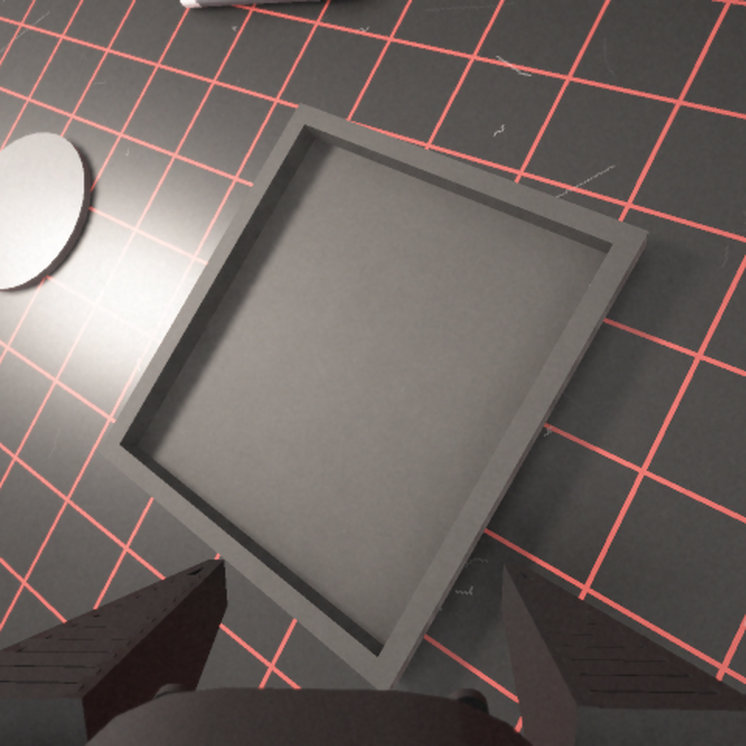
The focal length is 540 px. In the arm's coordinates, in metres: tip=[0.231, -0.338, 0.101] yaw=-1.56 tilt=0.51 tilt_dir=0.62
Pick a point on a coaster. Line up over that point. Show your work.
Coaster: at (25, 212)
Spot straight below the gripper: (430, 555)
Gap right in the image ≈ -0.211 m
Gap up in the image ≈ 0.154 m
Image right, in the arm's axes = (cos(yaw), sin(yaw)) = (cos(-1.56), sin(-1.56)) = (0.011, -1.000)
Image up, in the arm's axes = (-sin(yaw), cos(yaw)) = (1.000, 0.011)
Move = gap right × image right + gap up × image up = -0.211 × (0.011, -1.000) + 0.154 × (1.000, 0.011) = (0.152, 0.213) m
Target = tip + move = (0.231, -0.338) + (0.152, 0.213) = (0.383, -0.125) m
Length of the move = √(0.152² + 0.213²) = 0.262 m
Lined up to begin with (within 0.02 m)? 0.262 ≥ 0.02, so no
